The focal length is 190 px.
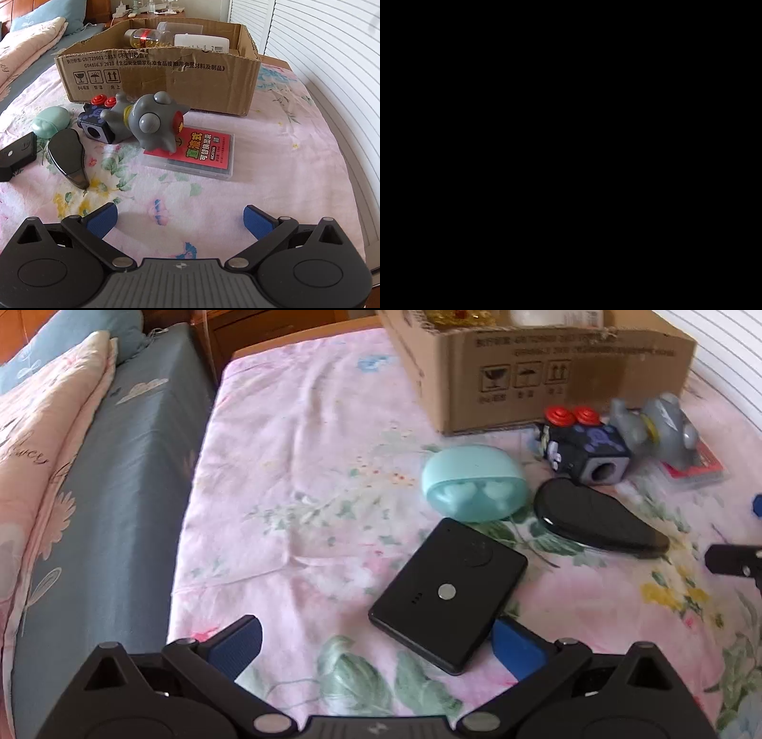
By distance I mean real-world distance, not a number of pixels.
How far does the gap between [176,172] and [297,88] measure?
27.1 centimetres

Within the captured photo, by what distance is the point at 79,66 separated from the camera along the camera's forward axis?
19.5 centimetres

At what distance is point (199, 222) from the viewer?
0.145 meters

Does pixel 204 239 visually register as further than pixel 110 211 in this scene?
Yes

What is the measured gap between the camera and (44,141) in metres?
0.193

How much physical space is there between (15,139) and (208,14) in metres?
1.490

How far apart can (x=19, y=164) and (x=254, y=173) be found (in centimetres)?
25.5

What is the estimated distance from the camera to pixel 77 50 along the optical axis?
0.224 m

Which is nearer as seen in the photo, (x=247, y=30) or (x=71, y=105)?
(x=71, y=105)

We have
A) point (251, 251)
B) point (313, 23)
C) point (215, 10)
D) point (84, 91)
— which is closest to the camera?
point (251, 251)

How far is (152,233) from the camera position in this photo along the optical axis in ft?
0.448

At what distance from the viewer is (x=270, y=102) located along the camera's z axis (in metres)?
0.255

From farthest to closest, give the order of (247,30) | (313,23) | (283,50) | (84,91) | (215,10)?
(215,10), (283,50), (313,23), (247,30), (84,91)

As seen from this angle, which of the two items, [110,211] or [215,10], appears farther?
[215,10]

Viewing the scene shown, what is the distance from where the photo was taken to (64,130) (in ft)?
0.615

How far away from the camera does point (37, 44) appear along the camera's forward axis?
0.607 m

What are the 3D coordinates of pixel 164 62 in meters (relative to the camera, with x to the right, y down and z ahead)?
(-0.026, -0.095, 0.185)

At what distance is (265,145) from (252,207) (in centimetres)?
8.9

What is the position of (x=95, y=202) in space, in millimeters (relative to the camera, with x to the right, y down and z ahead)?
(-80, 41, 149)

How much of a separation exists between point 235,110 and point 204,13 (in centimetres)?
139.9

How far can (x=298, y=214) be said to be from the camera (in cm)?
14.8

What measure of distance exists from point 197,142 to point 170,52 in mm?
95

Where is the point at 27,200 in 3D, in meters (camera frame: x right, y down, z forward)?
(-0.160, 0.044, 0.141)
